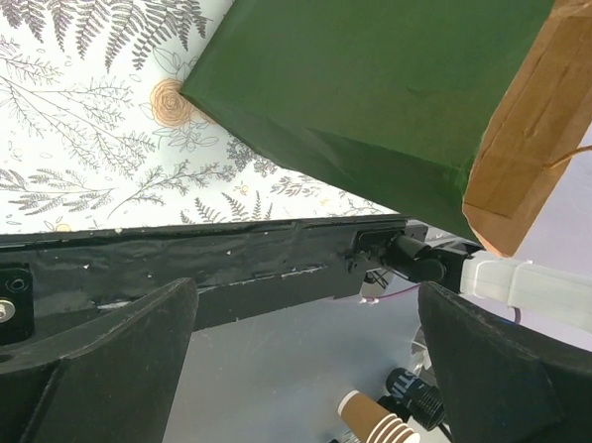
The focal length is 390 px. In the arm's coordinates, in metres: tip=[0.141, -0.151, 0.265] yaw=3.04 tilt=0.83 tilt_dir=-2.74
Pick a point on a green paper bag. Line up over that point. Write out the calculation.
Green paper bag: at (371, 96)
Going straight down, the gripper lands at: (92, 152)
Gap right in the picture: about 0.080 m
Gap up in the picture: about 0.057 m
Picture right, in the arm's axes = (cos(yaw), sin(yaw)) = (cos(3.04), sin(3.04)) = (-0.995, 0.101)
Picture up, in the arm's axes = (-sin(yaw), cos(yaw)) = (-0.101, -0.995)
Move = gap right * picture right + gap up * picture up = 0.080 * (-0.995, 0.101) + 0.057 * (-0.101, -0.995) = (-0.085, -0.049) m
New position = tip + move = (0.141, -0.151) + (-0.085, -0.049) = (0.056, -0.200) m
Distance to move = sqrt((-0.085)^2 + (-0.049)^2) = 0.098 m
Lined up before the move (within 0.02 m)? 0.098 >= 0.02, so no
